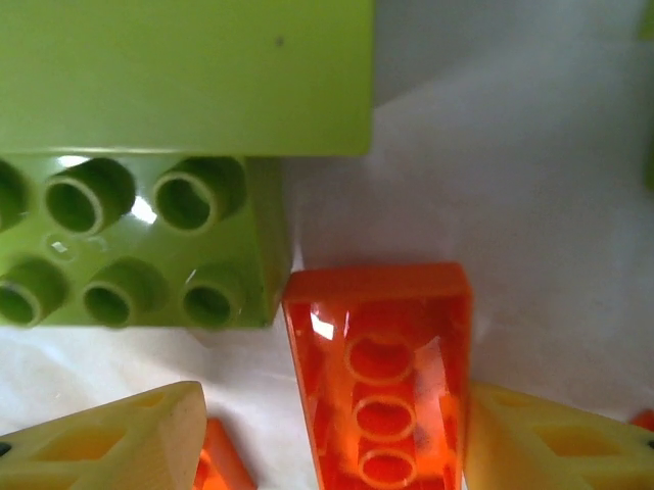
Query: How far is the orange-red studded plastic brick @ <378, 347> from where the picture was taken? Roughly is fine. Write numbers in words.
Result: Three inches
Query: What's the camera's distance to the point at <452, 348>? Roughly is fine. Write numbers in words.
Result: Three inches
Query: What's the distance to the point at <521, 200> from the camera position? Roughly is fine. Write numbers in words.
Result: Three inches
